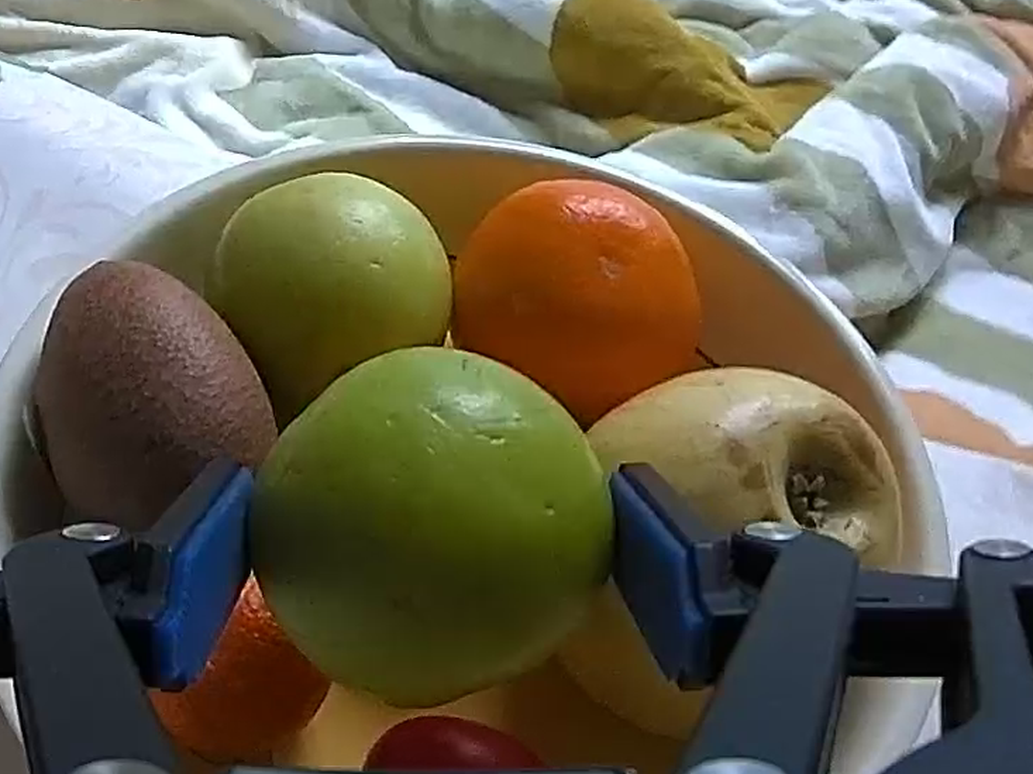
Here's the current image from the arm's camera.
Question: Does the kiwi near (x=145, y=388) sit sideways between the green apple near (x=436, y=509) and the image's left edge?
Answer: Yes

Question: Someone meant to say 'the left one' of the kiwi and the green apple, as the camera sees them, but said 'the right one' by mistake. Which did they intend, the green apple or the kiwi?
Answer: The kiwi

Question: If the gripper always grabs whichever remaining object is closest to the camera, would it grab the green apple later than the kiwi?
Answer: No

